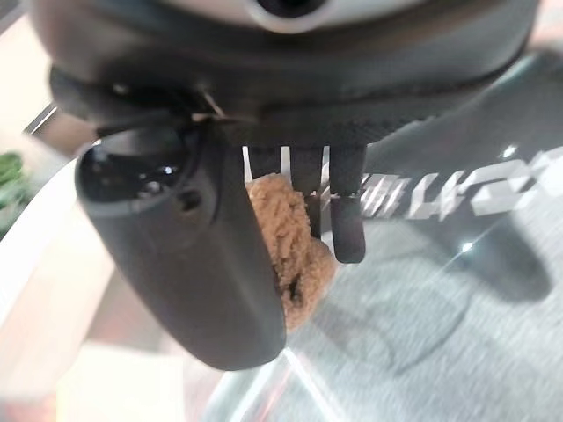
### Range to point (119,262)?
6.2 centimeters

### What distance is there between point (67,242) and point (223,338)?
27.8 centimeters

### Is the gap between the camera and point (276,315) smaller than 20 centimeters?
Yes

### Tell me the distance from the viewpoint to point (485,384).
11.7 centimeters

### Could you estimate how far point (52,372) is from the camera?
22.7 centimeters

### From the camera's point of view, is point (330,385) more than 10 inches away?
No

